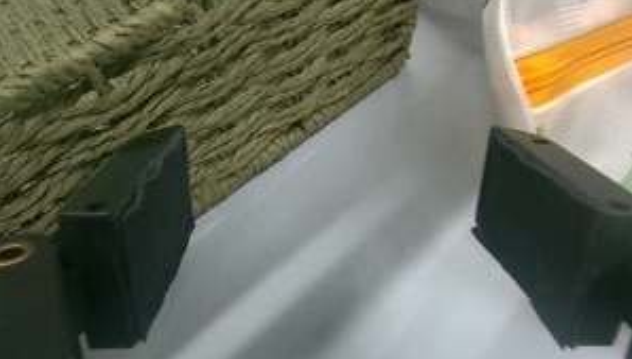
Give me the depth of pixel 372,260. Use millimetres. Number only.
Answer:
143
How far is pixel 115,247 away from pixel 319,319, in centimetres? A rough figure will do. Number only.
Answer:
7
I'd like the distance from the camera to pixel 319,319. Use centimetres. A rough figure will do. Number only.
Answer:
13
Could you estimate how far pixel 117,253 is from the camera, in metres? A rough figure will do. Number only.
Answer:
0.07
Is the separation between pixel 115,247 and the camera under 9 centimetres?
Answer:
Yes.
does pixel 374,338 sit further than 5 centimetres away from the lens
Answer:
Yes.
